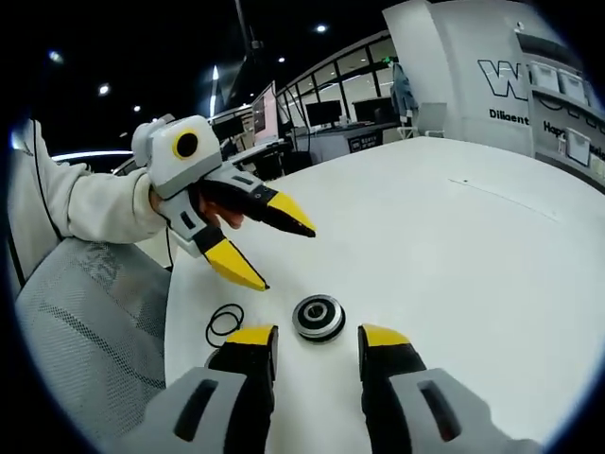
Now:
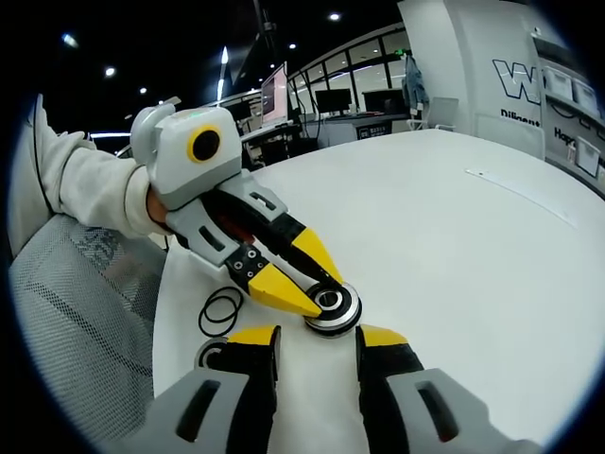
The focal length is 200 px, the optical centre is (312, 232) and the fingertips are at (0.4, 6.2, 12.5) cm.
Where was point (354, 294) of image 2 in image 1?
[338, 307]
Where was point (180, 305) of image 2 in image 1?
[187, 319]
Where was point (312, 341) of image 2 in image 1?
[304, 346]
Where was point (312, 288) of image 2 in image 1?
[302, 302]
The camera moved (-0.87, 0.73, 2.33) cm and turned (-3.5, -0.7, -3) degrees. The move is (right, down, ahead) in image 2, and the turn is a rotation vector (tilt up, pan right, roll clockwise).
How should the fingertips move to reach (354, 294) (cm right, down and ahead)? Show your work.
Same point in image 1: (338, 307)
Lens distortion: small
Without the rotation = (338, 307) rotated by (3.5, 0.7, 3) degrees = (336, 295)
Disparity in x = 336 - 354 = -18 px
Pixels from centre = 336 - 312 = 24 px
Depth = (focal length × move right - pixels from centre × move ahead) / disparity = (200 × (-0.87) - 24 × 2.33) / (-18) = (-174 - 55.92) / (-18) = -229.92 / (-18) = 12.8 cm
Right of the camera ≈ 2.8 cm
Down from the camera ≈ 4.2 cm
Offset = (right, down, depth) - fingertips = (2.8, 4.2, 12.8) - (0.4, 6.2, 12.5) = (2.4, -2.0, 0.3) cm
Between the fingers? no
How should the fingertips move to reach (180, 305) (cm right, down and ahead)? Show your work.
Same point in image 1: (187, 319)
Lens distortion: too large to triangulate
Estimated depth ≈ 17.2 cm
Right of the camera ≈ -14.5 cm
Down from the camera ≈ 8.0 cm
Offset = (right, down, depth) - fingertips = (-14.5, 8.0, 17.2) - (0.4, 6.2, 12.5) = (-14.9, 1.8, 4.7) cm
Between the fingers? no
